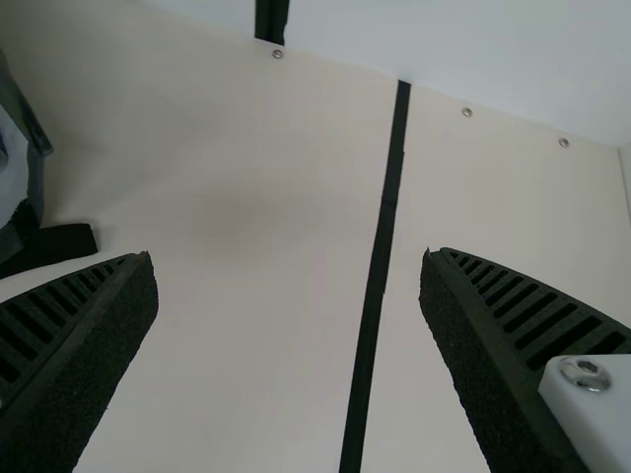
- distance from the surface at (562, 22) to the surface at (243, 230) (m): 0.399
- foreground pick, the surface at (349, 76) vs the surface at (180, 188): surface at (180, 188)
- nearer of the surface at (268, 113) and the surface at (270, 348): surface at (270, 348)
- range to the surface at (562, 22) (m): 0.404
